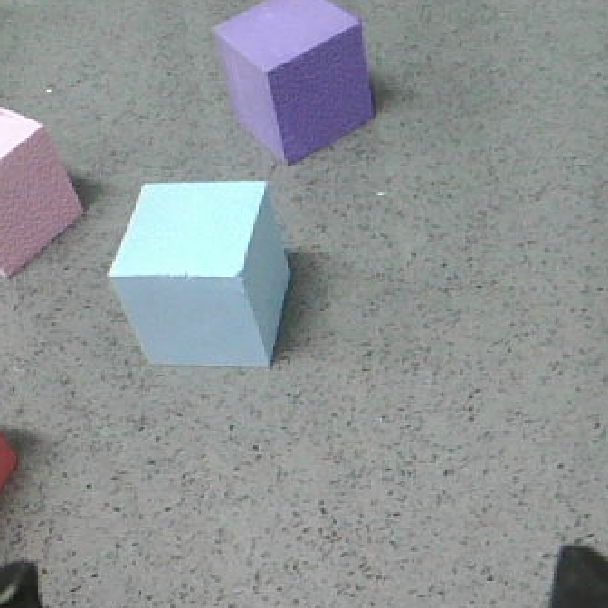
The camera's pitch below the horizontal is 46 degrees.
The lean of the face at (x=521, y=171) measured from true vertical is 90 degrees.
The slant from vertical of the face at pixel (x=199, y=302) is 1 degree.
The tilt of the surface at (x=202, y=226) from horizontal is 0 degrees.
